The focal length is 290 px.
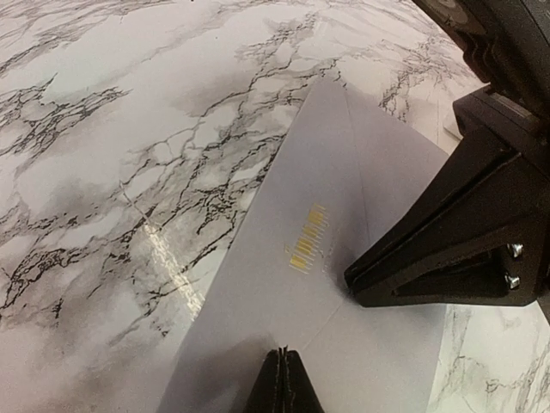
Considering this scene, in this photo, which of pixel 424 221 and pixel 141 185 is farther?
pixel 141 185

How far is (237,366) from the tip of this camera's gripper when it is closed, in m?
0.017

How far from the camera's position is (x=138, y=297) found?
0.313 feet

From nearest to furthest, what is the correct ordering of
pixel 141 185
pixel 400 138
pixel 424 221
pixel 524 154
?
pixel 524 154 → pixel 424 221 → pixel 141 185 → pixel 400 138

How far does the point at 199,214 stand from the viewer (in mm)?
116

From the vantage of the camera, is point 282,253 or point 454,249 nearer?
point 454,249

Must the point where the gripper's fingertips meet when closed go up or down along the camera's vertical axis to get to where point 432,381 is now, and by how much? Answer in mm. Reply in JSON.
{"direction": "down", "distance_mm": 27}

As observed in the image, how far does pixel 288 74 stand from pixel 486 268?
15.6cm

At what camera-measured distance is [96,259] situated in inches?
3.79

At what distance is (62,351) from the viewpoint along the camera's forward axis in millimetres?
77

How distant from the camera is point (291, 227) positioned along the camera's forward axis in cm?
12.4

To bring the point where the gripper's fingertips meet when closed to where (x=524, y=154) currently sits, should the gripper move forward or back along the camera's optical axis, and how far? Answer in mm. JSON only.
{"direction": "back", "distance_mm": 27}

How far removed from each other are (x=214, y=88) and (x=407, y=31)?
0.914 ft

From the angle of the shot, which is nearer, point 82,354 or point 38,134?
point 82,354

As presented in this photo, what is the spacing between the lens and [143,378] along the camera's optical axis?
0.083m

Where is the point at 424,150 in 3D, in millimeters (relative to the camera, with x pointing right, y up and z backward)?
(98, 42, -177)

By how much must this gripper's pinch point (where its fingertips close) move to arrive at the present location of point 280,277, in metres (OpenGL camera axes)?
(-0.001, 0.027, -0.020)

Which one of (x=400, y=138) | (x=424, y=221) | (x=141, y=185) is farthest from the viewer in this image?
(x=400, y=138)

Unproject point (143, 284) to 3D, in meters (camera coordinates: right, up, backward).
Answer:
(-0.051, -0.027, -0.098)

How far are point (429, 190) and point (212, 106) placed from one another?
0.370ft

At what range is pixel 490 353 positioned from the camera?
12.3 centimetres

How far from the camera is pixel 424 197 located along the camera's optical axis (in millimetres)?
95

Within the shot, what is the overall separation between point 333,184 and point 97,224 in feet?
0.357

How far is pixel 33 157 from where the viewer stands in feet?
0.341

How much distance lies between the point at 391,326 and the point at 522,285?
0.059 metres

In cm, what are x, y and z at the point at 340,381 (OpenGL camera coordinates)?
(2.4, -6.7, -10.0)

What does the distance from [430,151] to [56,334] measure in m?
0.228
